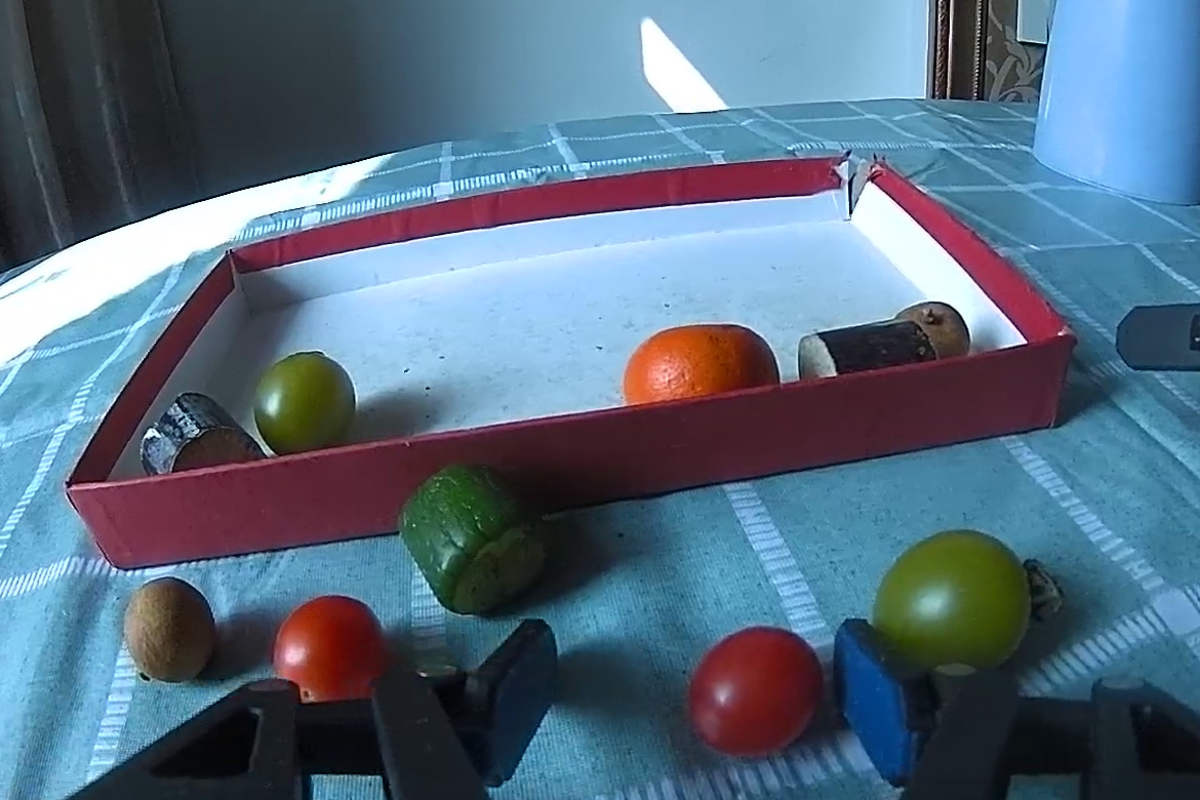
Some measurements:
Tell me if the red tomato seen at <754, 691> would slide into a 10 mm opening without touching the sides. No.
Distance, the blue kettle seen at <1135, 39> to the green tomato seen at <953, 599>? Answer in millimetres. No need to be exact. 472 mm.
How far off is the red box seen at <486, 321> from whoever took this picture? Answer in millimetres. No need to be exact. 295 mm.
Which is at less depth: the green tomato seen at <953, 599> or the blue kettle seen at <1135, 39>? The green tomato.
